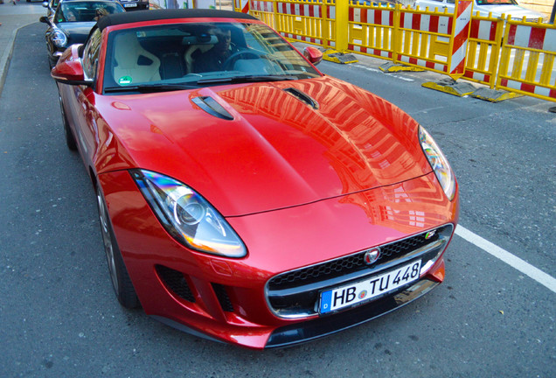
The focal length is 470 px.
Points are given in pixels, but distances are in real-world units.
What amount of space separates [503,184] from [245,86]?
2352 mm

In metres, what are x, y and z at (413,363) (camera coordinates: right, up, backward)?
(0.61, -0.78, -2.11)

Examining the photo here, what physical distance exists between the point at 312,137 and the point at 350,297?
854 millimetres

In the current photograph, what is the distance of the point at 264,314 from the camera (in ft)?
6.15

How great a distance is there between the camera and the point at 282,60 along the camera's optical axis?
3.49 metres

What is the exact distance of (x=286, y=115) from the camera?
264 cm

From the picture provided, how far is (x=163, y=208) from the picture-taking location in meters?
1.97

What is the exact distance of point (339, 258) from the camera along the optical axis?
186 cm

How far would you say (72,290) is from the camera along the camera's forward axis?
8.80ft

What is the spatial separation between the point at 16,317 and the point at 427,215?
2145mm

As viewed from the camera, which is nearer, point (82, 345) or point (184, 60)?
point (82, 345)

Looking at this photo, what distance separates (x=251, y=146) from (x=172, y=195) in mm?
502

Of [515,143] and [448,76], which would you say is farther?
[448,76]

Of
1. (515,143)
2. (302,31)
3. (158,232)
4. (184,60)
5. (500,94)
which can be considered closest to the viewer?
(158,232)

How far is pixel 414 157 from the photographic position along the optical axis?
7.95 feet

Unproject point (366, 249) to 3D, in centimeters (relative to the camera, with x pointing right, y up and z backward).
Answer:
(36, -24, -191)

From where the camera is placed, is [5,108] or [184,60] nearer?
[184,60]

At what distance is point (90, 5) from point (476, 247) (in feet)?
29.7

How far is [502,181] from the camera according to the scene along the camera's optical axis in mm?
3992

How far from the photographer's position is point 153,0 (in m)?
27.4

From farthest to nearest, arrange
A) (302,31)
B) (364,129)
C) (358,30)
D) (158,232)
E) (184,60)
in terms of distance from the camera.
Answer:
1. (302,31)
2. (358,30)
3. (184,60)
4. (364,129)
5. (158,232)

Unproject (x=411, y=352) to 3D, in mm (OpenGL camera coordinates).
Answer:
(613, -750, -2178)

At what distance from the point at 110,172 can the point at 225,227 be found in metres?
0.75
